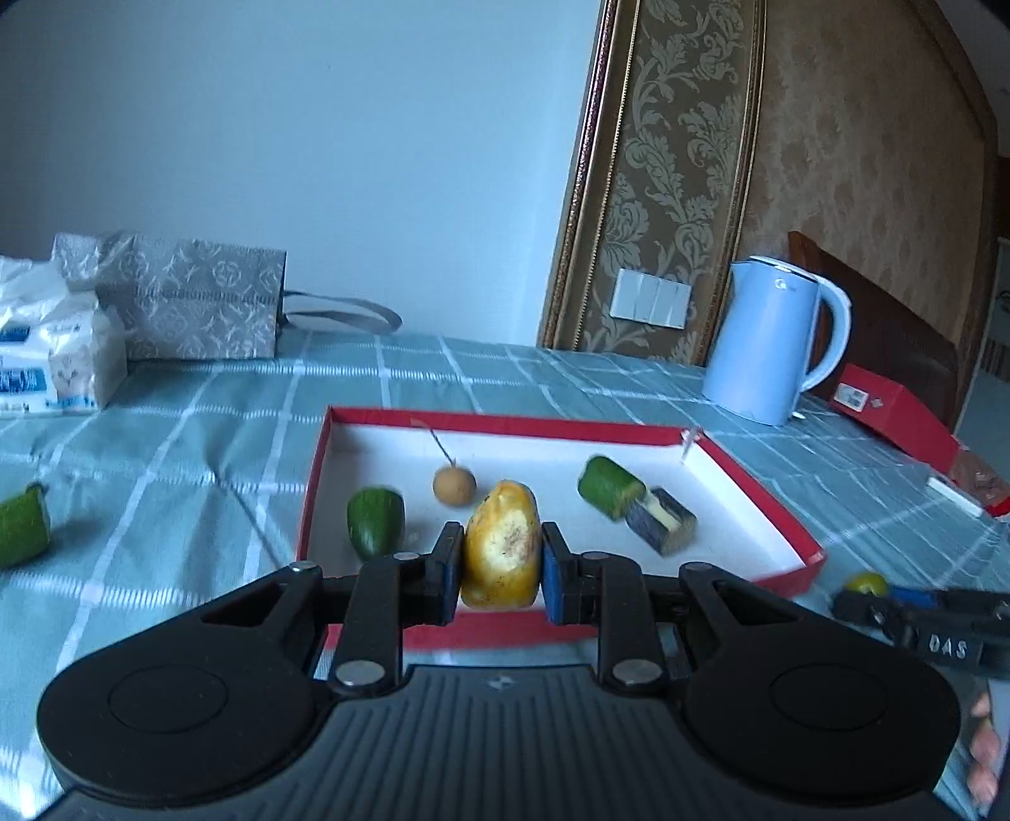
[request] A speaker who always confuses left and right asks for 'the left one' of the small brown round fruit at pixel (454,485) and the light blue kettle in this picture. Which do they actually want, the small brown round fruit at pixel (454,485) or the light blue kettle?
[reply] the light blue kettle
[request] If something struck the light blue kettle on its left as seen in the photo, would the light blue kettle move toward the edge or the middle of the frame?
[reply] the edge
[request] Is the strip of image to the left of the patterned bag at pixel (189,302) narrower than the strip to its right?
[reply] yes
